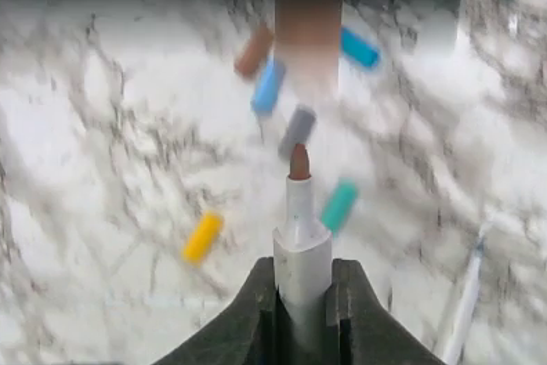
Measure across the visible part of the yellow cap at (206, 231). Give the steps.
Physical span ≈ 3.3 cm
Edges: (188, 262), (216, 214)
Span in pixels = √((216 − 188)² + (262 − 214)²) = 56 px
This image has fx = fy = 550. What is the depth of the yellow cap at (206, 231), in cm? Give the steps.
Depth = focal length × physical span ÷ span in pixels = 550 × 3.3 ÷ 56 = 32.4 cm
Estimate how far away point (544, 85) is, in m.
0.296
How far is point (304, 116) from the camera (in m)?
0.324
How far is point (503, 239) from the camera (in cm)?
28.9
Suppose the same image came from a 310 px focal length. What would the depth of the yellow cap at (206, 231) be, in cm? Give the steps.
Depth = focal length × physical span ÷ span in pixels = 310 × 3.3 ÷ 56 = 18.3 cm
